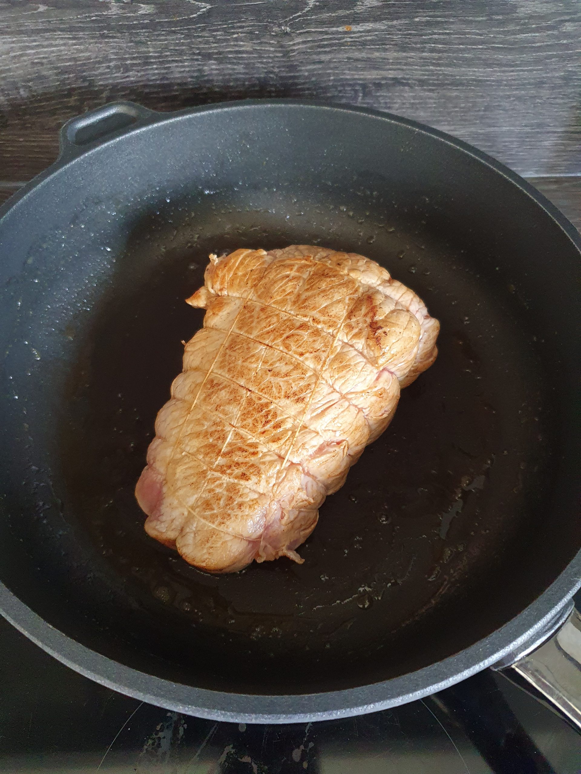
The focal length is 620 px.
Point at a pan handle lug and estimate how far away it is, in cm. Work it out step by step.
Location: (101, 127)
Edges: (59, 144), (155, 111)
Apparent span = √((155 - 59)² + (144 - 111)²) = 102 px
True span ≈ 6.4 cm
Distance = focal length × true span / apparent span = 620 × 6.4 / 102 = 38.9 cm
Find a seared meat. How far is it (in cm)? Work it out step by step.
Location: (277, 398)
Edges: (182, 554), (365, 259)
Apparent span = √((365 - 182)² + (554 - 259)²) = 347 px
True span ≈ 18.0 cm
Distance = focal length × true span / apparent span = 620 × 18.0 / 347 = 32.2 cm
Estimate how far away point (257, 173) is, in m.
0.429
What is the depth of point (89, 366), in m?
0.395
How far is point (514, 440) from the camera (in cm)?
37.1
